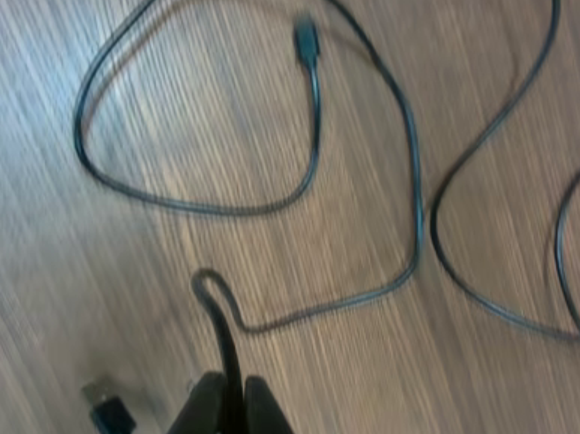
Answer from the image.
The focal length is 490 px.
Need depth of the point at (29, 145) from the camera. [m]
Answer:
0.203 meters
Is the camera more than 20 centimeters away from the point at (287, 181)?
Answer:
Yes
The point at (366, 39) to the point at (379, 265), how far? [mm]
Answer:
119 millimeters
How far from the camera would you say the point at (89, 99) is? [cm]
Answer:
21.1 centimeters
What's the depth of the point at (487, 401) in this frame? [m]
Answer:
0.301 meters
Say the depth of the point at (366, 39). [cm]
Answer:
25.7 centimeters
